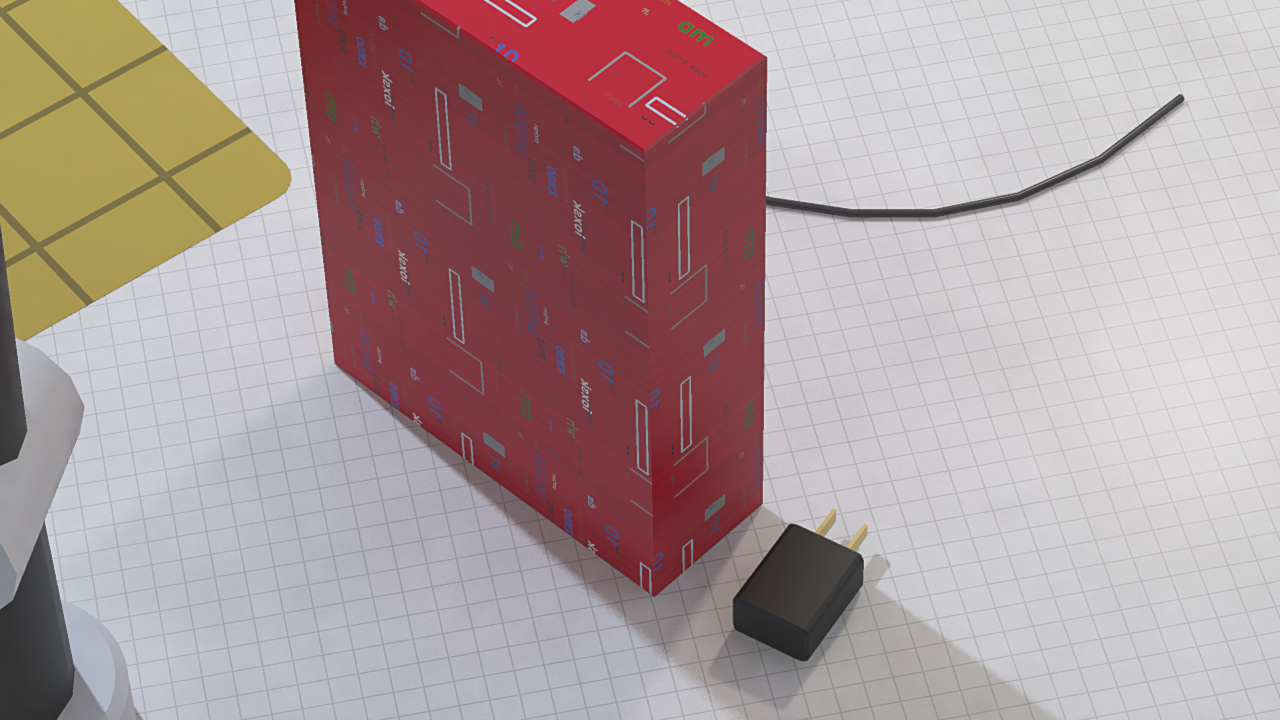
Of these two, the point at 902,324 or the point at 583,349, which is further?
the point at 902,324

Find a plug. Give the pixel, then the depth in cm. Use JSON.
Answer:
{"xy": [800, 589], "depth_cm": 140.6}

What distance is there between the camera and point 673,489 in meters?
1.394

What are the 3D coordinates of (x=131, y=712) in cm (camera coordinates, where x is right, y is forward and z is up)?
(-17.1, 137.5, -11.9)

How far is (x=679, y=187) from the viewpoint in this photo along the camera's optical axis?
1.286 m

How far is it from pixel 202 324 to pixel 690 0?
0.249m

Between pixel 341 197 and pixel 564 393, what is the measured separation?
0.356ft

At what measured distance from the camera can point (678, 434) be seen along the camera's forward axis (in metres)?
1.376

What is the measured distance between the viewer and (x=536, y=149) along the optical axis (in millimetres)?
1304

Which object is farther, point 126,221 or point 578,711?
point 126,221

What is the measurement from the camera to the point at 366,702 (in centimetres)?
140.1

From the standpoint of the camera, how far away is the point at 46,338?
151.2cm

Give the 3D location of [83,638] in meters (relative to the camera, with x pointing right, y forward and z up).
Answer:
(-0.188, 1.377, -0.094)

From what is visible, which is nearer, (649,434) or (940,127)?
(649,434)

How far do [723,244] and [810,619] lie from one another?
0.148 meters

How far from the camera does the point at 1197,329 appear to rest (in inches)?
59.29

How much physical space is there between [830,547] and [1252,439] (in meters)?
0.168

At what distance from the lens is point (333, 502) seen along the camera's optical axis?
4.786 feet
